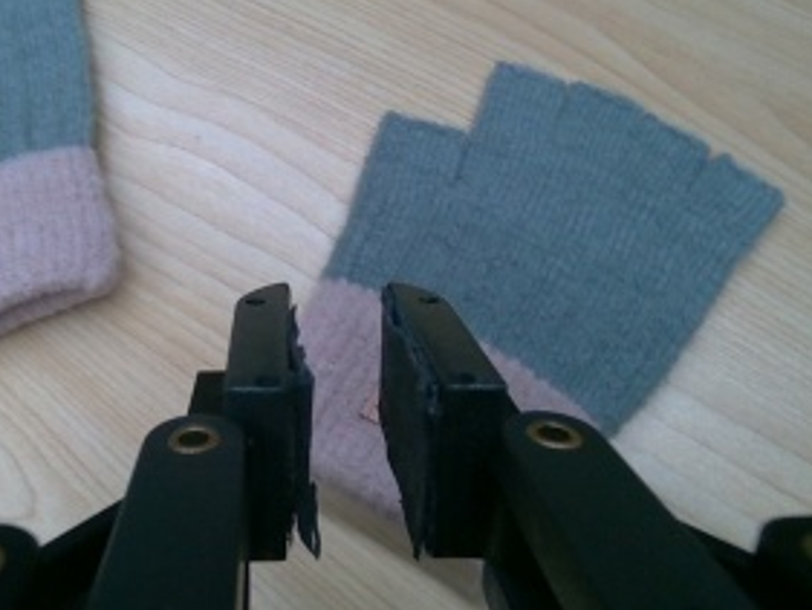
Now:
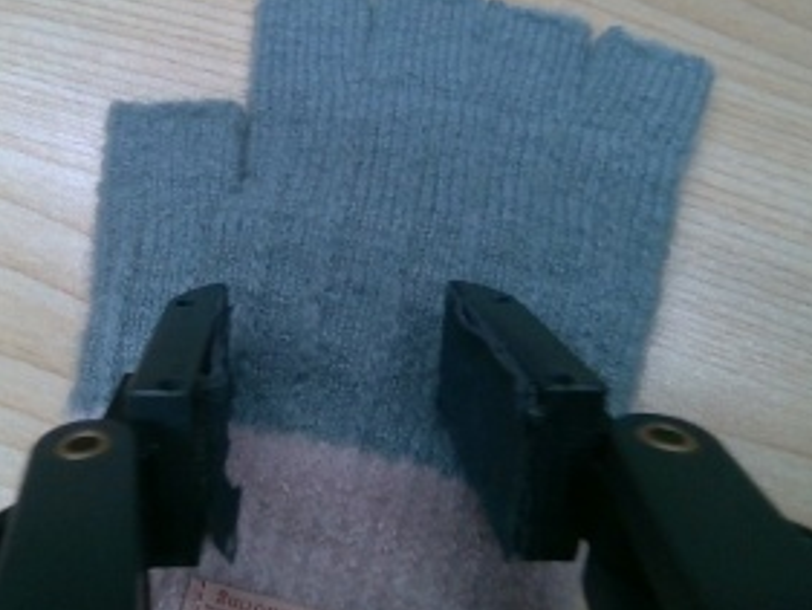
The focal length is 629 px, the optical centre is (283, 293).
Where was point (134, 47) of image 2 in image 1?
[384, 85]
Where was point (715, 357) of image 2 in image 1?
[726, 367]
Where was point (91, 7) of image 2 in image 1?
[360, 52]
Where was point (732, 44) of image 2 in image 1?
[792, 173]
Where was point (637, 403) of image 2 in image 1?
[667, 382]
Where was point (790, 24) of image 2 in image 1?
out of view
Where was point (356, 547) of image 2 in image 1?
hidden
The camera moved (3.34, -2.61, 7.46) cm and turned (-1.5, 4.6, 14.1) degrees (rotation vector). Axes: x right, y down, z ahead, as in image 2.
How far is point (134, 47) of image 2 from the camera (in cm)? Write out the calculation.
Same point in image 1: (384, 85)
Lens distortion: small
Corrected for the turn = (384, 85) rotated by (1.5, -4.6, -14.1) degrees = (278, 56)
Parallax in x = 278 - 134 = 144 px
Pixels from centre = 278 - 283 = -5 px
Depth = (focal length * move right - pixels from centre * move ahead) / parallax = (629 * 3.34 - (-5) * 7.46) / 144 = (2100.86 - (-37.3)) / 144 = 2138.16 / 144 = 14.8 cm
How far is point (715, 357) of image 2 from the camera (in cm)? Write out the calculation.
Same point in image 1: (726, 367)
Lens distortion: small
Corrected for the turn = (726, 367) rotated by (1.5, -4.6, -14.1) degrees = (657, 249)
Parallax in y = 249 - 357 = -108 px
Pixels from centre = 249 - 293 = -44 px
Depth = (focal length * move down - pixels from centre * move ahead) / parallax = (629 * (-2.61) - (-44) * 7.46) / (-108) = (-1641.69 - (-328.24)) / (-108) = -1313.45 / (-108) = 12.2 cm
